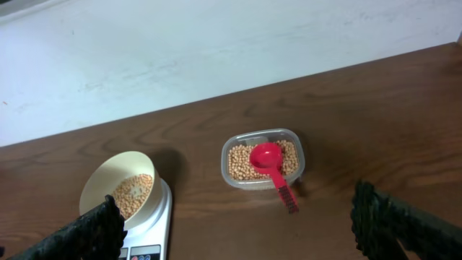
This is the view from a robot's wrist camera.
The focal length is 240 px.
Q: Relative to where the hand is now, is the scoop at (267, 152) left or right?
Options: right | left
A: right
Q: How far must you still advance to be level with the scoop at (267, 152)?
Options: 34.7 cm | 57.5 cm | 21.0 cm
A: 34.7 cm
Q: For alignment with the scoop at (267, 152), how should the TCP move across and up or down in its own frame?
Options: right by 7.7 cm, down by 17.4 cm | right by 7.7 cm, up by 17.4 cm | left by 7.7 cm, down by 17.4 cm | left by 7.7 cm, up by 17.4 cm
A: right by 7.7 cm, down by 17.4 cm
